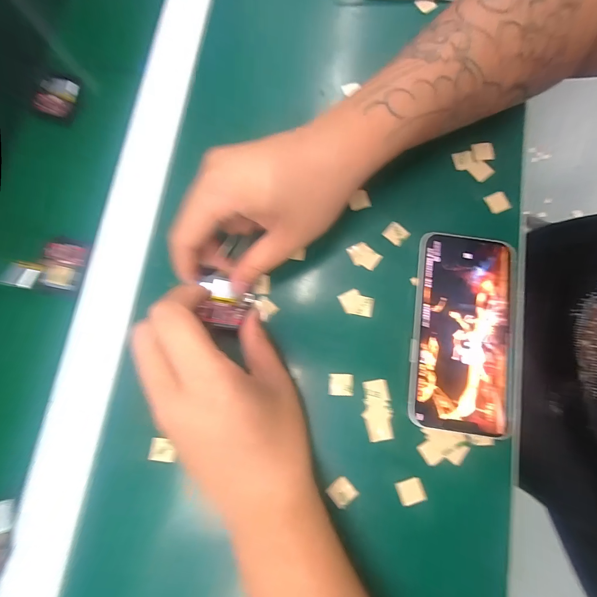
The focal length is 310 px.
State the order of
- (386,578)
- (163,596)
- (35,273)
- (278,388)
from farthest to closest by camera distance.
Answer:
(163,596) > (35,273) > (386,578) > (278,388)

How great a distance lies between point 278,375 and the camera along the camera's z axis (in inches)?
7.47

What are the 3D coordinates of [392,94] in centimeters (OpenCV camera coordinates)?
(5.6, -12.3, 18.4)

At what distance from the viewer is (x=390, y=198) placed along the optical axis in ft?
0.895

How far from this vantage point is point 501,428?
21.3 centimetres

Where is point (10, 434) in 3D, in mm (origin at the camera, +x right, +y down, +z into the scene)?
(-544, 256, 580)

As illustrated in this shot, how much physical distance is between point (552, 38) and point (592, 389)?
0.742 feet

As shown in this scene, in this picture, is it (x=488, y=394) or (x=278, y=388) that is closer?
(x=278, y=388)

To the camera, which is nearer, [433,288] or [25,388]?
[433,288]

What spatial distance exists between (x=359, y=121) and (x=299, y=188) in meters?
0.056

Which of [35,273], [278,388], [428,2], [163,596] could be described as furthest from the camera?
[163,596]

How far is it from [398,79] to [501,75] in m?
0.077

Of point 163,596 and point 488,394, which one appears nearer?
point 488,394

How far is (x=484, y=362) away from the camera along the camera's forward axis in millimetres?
222

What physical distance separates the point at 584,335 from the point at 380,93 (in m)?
0.210

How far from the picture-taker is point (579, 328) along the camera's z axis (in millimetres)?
214

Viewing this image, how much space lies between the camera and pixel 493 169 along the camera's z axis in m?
0.256

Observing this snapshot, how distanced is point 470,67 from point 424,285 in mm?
142

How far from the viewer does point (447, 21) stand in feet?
0.646

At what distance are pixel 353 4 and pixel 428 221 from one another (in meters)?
0.224

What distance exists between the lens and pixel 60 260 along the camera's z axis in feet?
0.803

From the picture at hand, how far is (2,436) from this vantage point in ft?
1.876

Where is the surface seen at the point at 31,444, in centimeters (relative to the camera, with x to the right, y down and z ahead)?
(-52.3, 28.6, 60.1)
